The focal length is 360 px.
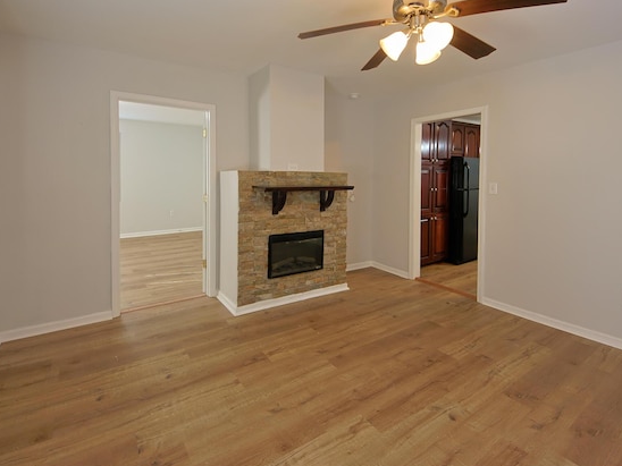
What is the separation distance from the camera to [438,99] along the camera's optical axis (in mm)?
4212

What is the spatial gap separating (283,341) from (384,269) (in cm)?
265

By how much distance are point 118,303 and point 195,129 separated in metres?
5.99

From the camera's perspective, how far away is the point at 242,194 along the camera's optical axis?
138 inches

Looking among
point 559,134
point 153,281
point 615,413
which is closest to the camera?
point 615,413

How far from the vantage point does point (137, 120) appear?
782cm

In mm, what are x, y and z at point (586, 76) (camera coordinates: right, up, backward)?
(2287, 1300, -2962)

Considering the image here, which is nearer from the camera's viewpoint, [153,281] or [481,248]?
[481,248]

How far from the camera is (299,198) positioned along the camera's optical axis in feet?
12.7

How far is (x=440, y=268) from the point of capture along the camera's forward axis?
17.6 feet

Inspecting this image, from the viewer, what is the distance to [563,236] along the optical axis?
318 centimetres

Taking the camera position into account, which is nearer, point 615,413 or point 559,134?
point 615,413

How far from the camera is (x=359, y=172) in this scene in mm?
5198

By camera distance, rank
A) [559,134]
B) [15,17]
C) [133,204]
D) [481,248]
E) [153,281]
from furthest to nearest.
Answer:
[133,204], [153,281], [481,248], [559,134], [15,17]

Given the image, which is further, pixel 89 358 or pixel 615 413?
pixel 89 358

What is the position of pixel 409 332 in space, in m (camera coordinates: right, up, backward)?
(0.86, -0.87, -3.14)

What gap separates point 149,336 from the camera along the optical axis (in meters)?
3.09

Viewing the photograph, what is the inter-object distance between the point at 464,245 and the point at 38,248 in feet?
17.2

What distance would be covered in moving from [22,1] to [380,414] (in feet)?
11.2

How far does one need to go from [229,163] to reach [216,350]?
2037 millimetres

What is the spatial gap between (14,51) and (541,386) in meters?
4.58

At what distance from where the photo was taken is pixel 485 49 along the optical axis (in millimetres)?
2108

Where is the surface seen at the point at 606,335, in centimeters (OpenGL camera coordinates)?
(245, -85, -294)
